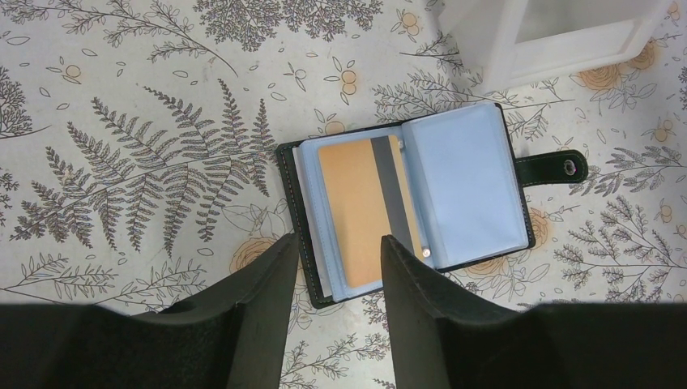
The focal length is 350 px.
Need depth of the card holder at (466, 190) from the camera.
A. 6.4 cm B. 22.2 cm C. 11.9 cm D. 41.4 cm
B
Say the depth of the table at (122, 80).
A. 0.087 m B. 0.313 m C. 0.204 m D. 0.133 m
C
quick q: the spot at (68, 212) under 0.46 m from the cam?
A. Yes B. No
A
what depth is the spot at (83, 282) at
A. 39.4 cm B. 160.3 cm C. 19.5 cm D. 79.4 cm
C
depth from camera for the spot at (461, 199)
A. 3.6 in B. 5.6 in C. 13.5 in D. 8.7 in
D
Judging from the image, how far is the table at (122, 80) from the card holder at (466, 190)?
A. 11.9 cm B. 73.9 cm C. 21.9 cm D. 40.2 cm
C
